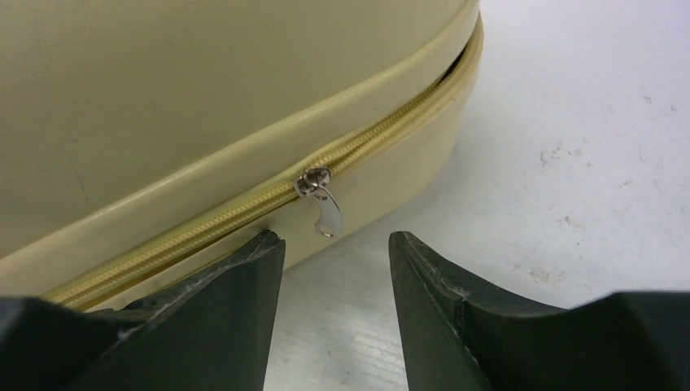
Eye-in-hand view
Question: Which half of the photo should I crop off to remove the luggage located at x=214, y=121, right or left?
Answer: left

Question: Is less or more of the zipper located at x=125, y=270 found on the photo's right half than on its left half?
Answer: less

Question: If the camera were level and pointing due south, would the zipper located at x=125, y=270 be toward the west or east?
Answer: east

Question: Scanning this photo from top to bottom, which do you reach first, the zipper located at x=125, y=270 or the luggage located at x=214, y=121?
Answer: the luggage

